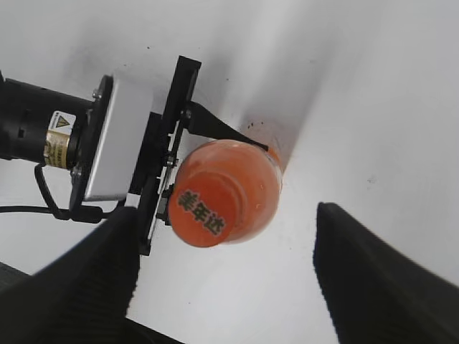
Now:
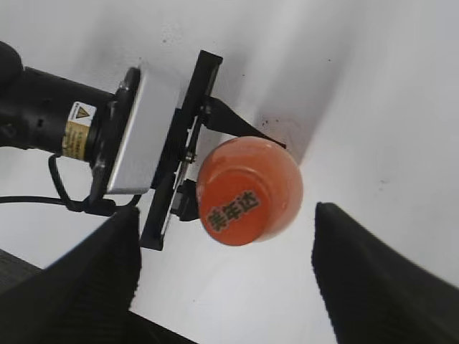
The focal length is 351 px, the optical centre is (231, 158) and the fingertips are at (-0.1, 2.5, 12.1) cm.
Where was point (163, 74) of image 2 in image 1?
[138, 81]
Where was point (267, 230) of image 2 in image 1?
[239, 231]
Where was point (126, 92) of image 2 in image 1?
[99, 100]
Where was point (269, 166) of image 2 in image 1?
[240, 170]
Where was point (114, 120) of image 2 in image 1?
[90, 127]
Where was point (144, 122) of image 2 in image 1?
[118, 130]
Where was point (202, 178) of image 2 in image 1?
[178, 182]
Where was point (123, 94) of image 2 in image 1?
[98, 102]
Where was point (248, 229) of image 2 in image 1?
[216, 231]
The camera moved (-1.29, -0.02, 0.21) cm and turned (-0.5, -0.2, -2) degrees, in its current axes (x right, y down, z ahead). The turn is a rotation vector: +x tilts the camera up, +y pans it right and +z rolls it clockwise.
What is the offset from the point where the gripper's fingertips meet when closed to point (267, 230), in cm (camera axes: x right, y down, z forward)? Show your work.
In image 1: (239, 231)
Lens distortion: small
Without the rotation = (239, 231) rotated by (0.5, 0.2, 2) degrees = (238, 228)
Shift in x = 238 − 267 = -29 px
Pixels from centre = 238 − 231 = 7 px
Depth = (focal length × move right − pixels from centre × move ahead) / shift = (351 × (-1.29) − 7 × 0.21) / (-29) = (-452.79 − 1.47) / (-29) = -454.26 / (-29) = 15.7 cm
Right of the camera = (x − centre x) × depth / focal length = (267 − 231) × 15.7 / 351 = 1.6 cm
Down from the camera = (y − centre y) × depth / focal length = (230 − 158) × 15.7 / 351 = 3.2 cm
From the fingertips = (right, down, depth) − fingertips = (1.6, 3.2, 15.7) − (-0.1, 2.5, 12.1) = (1.7, 0.7, 3.6) cm
Between the fingers? no
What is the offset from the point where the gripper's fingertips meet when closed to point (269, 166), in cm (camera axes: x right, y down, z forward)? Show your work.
In image 1: (240, 170)
Lens distortion: small
Without the rotation = (240, 170) rotated by (0.5, 0.2, 2) degrees = (241, 167)
Shift in x = 241 − 269 = -28 px
Pixels from centre = 241 − 231 = 10 px
Depth = (focal length × move right − pixels from centre × move ahead) / shift = (351 × (-1.29) − 10 × 0.21) / (-28) = (-452.79 − 2.1) / (-28) = -454.89 / (-28) = 16.2 cm
Right of the camera = (x − centre x) × depth / focal length = (269 − 231) × 16.2 / 351 = 1.8 cm
Down from the camera = (y − centre y) × depth / focal length = (166 − 158) × 16.2 / 351 = 0.4 cm
From the fingertips = (right, down, depth) − fingertips = (1.8, 0.4, 16.2) − (-0.1, 2.5, 12.1) = (1.9, -2.1, 4.1) cm
Between the fingers? no
